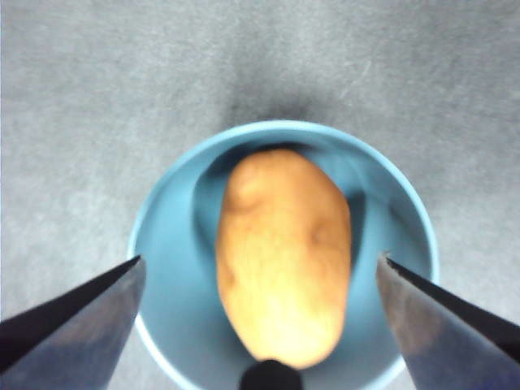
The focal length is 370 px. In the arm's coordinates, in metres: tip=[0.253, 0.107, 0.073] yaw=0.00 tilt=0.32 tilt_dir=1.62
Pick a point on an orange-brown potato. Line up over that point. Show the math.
Orange-brown potato: at (283, 255)
Where the gripper would land: (266, 263)
Gap right in the picture ≈ 0.006 m
Gap up in the picture ≈ 0.003 m
Picture right, in the arm's axes = (cos(yaw), sin(yaw)) = (cos(0.00), sin(0.00)) = (1.000, 0.000)
Picture up, in the arm's axes = (-sin(yaw), cos(yaw)) = (0.000, 1.000)
Move = gap right × picture right + gap up × picture up = 0.006 × (1.000, 0.000) + 0.003 × (0.000, 1.000) = (0.006, 0.003) m
Goal = tip + move = (0.253, 0.107) + (0.006, 0.003) = (0.259, 0.110) m
Distance to move = √(0.006² + 0.003²) = 0.007 m
Lined up to begin with (within 0.02 m)? 0.007 < 0.02, so yes
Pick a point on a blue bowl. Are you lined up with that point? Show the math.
Blue bowl: at (166, 267)
Where the gripper would land: (266, 263)
Gap right in the picture ≈ -0.045 m
Gap up in the picture ≈ -0.009 m
Picture right, in the arm's axes = (cos(yaw), sin(yaw)) = (cos(0.00), sin(0.00)) = (1.000, 0.000)
Picture up, in the arm's axes = (-sin(yaw), cos(yaw)) = (0.000, 1.000)
Move = gap right × picture right + gap up × picture up = -0.045 × (1.000, 0.000) + (-0.009) × (0.000, 1.000) = (-0.045, -0.009) m
Goal = tip + move = (0.253, 0.107) + (-0.045, -0.009) = (0.208, 0.098) m
Distance to move = √((-0.045)² + (-0.009)²) = 0.046 m
Lined up (within 0.02 m)? 0.046 ≥ 0.02, so no
